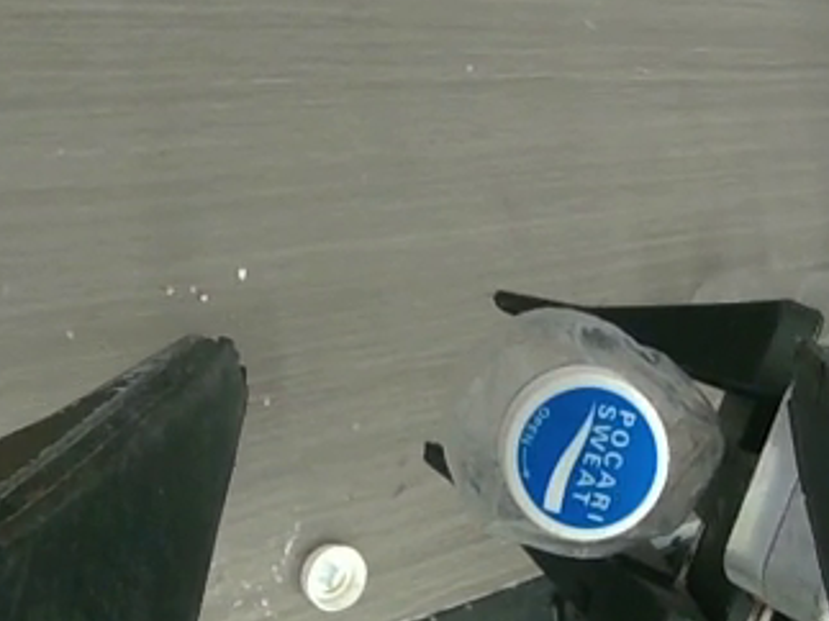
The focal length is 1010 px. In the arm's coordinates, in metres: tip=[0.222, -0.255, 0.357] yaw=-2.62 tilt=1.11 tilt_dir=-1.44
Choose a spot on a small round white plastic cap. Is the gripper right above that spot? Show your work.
Small round white plastic cap: pixel (337, 573)
Going straight down, the gripper lands at: (17, 355)
Error right in the picture ≈ 0.146 m
Error up in the picture ≈ -0.107 m
Picture right, in the arm's axes = (cos(yaw), sin(yaw)) = (cos(-2.62), sin(-2.62)) = (-0.867, -0.498)
Picture up, in the arm's axes = (-sin(yaw), cos(yaw)) = (0.498, -0.867)
Move = error right * picture right + error up * picture up = 0.146 * (-0.867, -0.498) + (-0.107) * (0.498, -0.867) = (-0.180, 0.020) m
New position = tip + move = (0.222, -0.255) + (-0.180, 0.020) = (0.042, -0.235) m
Length of the move = sqrt((-0.180)^2 + 0.020^2) = 0.181 m
Lined up (within 0.02 m)? 0.181 >= 0.02, so no
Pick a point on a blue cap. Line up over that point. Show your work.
Blue cap: pixel (581, 434)
Going straight down, the gripper lands at: (17, 355)
Error right in the picture ≈ 0.025 m
Error up in the picture ≈ -0.012 m
Picture right, in the arm's axes = (cos(yaw), sin(yaw)) = (cos(-2.62), sin(-2.62)) = (-0.867, -0.498)
Picture up, in the arm's axes = (-sin(yaw), cos(yaw)) = (0.498, -0.867)
Move = error right * picture right + error up * picture up = 0.025 * (-0.867, -0.498) + (-0.012) * (0.498, -0.867) = (-0.028, -0.002) m
New position = tip + move = (0.222, -0.255) + (-0.028, -0.002) = (0.194, -0.257) m
Length of the move = sqrt((-0.028)^2 + (-0.002)^2) = 0.028 m
Lined up before moving (within 0.02 m)? 0.028 >= 0.02, so no
